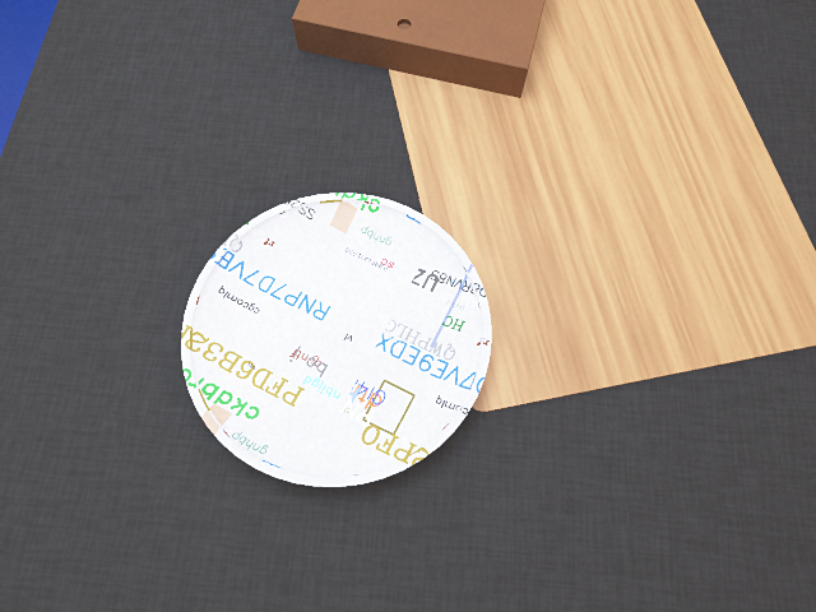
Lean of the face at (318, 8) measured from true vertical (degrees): 90
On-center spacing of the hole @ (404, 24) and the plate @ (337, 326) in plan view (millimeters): 185
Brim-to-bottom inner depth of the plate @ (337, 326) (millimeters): 9
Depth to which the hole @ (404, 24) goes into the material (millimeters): 3
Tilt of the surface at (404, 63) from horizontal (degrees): 90
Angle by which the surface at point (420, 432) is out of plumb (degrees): 66
